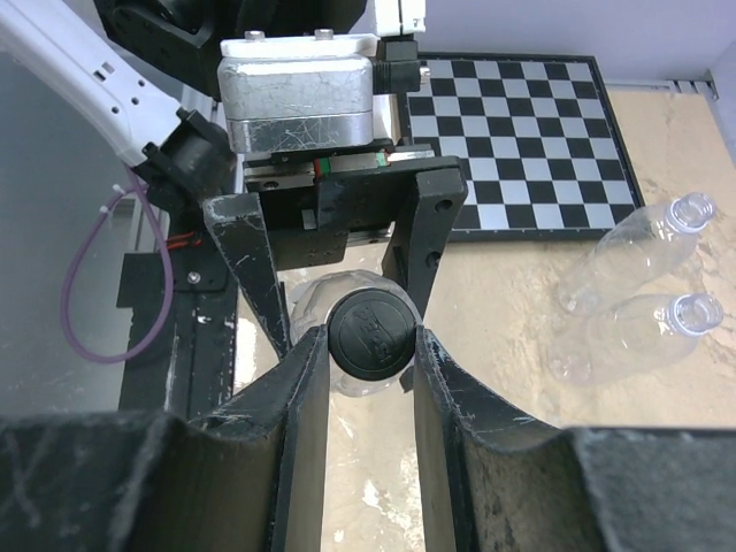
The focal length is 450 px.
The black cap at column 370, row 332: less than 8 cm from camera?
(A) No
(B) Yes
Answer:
(A)
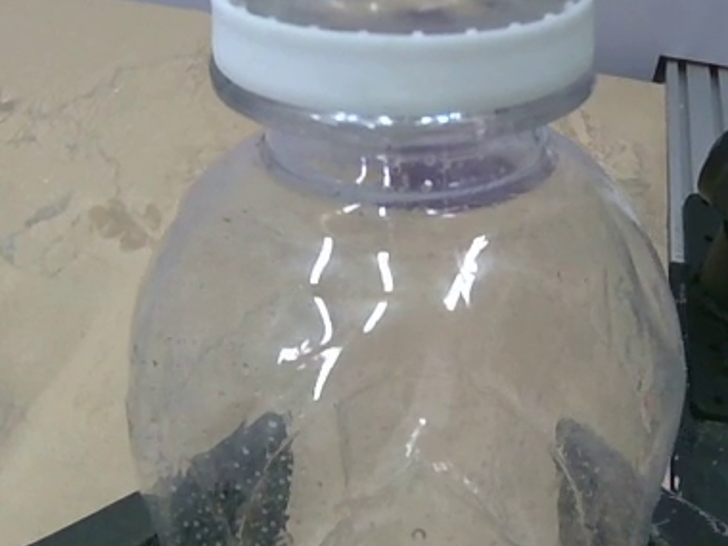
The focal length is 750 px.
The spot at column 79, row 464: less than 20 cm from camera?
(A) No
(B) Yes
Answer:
(A)
